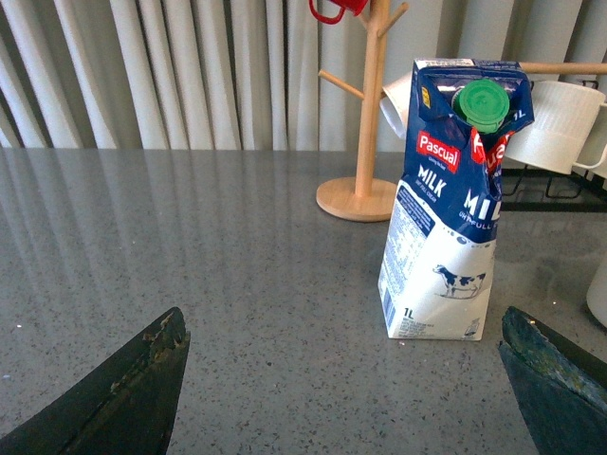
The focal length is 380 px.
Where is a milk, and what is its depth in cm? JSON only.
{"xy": [450, 203], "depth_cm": 24.1}
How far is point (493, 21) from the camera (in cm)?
60.4
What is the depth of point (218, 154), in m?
0.72
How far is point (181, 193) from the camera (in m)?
0.56
